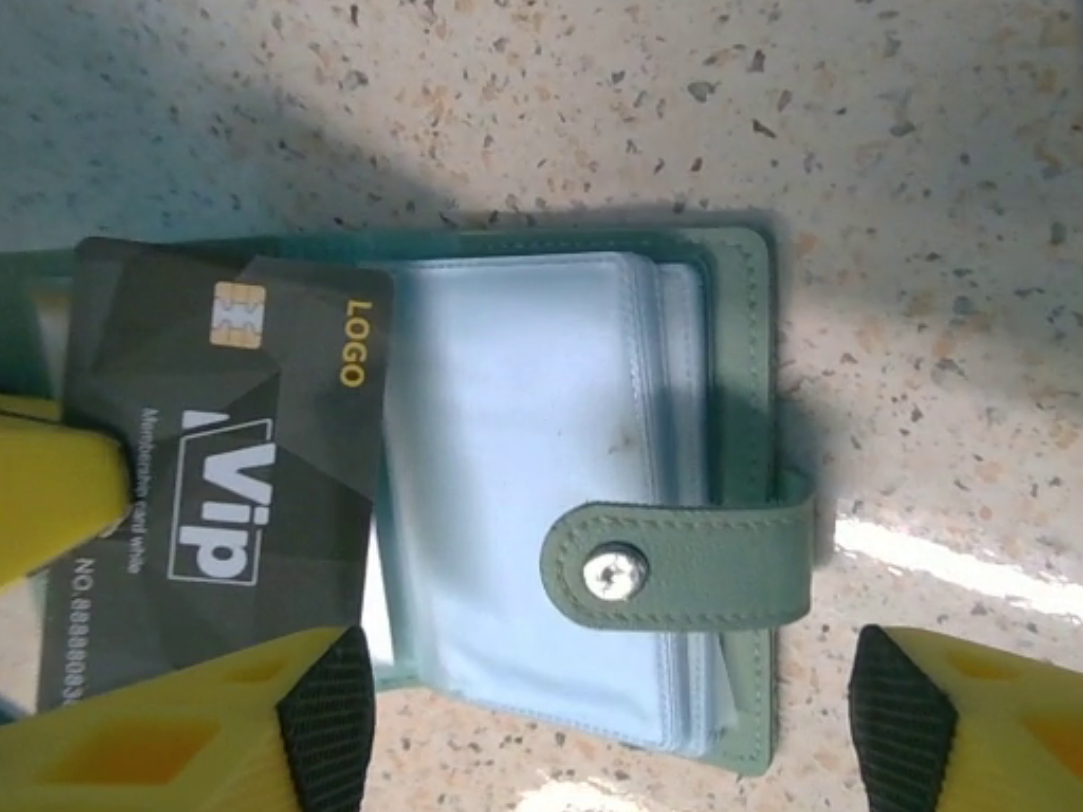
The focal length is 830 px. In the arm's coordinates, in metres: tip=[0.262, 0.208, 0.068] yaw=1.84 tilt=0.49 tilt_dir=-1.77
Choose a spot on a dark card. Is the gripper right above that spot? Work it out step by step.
Dark card: pixel (235, 447)
Spot straight below the gripper: (714, 538)
Offset right in the picture ≈ -0.081 m
Offset up in the picture ≈ 0.008 m
Picture right, in the arm's axes = (cos(yaw), sin(yaw)) = (cos(1.84), sin(1.84)) = (-0.266, 0.964)
Picture up, in the arm's axes = (-sin(yaw), cos(yaw)) = (-0.964, -0.266)
Move = offset right * picture right + offset up * picture up = -0.081 * (-0.266, 0.964) + 0.008 * (-0.964, -0.266) = (0.014, -0.080) m
Goal = tip + move = (0.262, 0.208) + (0.014, -0.080) = (0.276, 0.128) m
Distance to move = sqrt(0.014^2 + (-0.080)^2) = 0.081 m
Lined up (within 0.02 m)? 0.081 >= 0.02, so no
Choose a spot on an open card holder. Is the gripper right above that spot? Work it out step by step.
Open card holder: pixel (735, 375)
Spot straight below the gripper: (714, 538)
Offset right in the picture ≈ -0.004 m
Offset up in the picture ≈ 0.020 m
Picture right, in the arm's axes = (cos(yaw), sin(yaw)) = (cos(1.84), sin(1.84)) = (-0.266, 0.964)
Picture up, in the arm's axes = (-sin(yaw), cos(yaw)) = (-0.964, -0.266)
Move = offset right * picture right + offset up * picture up = -0.004 * (-0.266, 0.964) + 0.020 * (-0.964, -0.266) = (-0.018, -0.009) m
Goal = tip + move = (0.262, 0.208) + (-0.018, -0.009) = (0.244, 0.199) m
Distance to move = sqrt((-0.018)^2 + (-0.009)^2) = 0.02012 m
Lined up (within 0.02 m)? 0.02012 >= 0.02, so no
